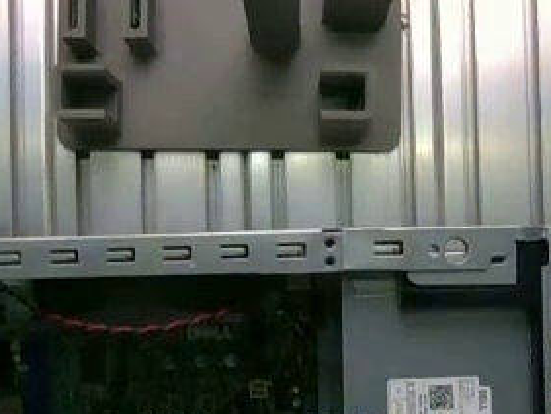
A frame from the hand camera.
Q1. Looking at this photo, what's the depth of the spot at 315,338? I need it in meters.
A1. about 0.448 m

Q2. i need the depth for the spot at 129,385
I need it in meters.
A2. about 0.449 m

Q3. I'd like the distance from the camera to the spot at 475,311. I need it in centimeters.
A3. about 30.9 cm

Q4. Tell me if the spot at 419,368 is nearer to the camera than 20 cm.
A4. no

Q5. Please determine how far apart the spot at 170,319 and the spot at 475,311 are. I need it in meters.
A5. about 0.124 m

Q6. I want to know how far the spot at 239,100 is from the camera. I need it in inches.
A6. about 18.9 in

